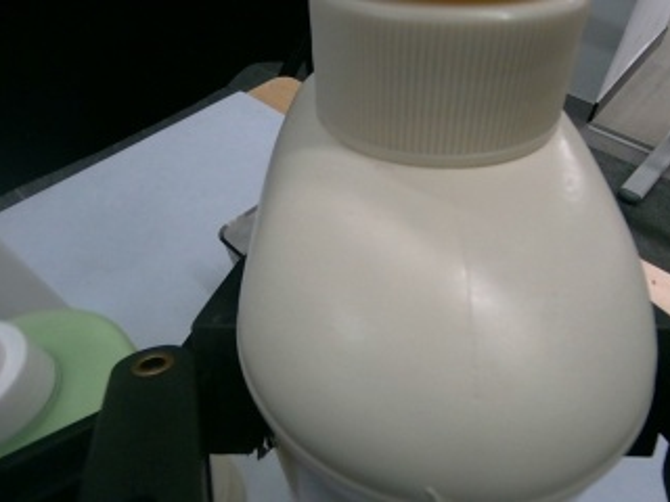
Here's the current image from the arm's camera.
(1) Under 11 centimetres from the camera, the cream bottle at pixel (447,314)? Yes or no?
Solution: yes
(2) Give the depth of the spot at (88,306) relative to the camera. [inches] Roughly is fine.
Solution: 16
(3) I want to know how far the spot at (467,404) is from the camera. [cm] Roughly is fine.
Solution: 5
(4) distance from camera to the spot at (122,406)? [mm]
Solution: 63
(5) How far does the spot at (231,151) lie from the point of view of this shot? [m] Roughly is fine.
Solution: 0.54
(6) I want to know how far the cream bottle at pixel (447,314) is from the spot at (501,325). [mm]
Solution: 7
